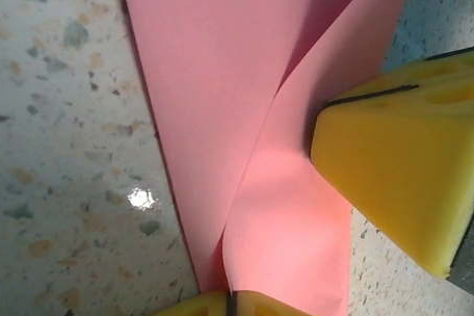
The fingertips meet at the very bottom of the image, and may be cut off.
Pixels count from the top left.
The TCP must translate sideways to align with the paper at (x=261, y=24), by 0.5cm to the right.
To be level with the paper at (x=261, y=24), the gripper must still advance 1.6cm.
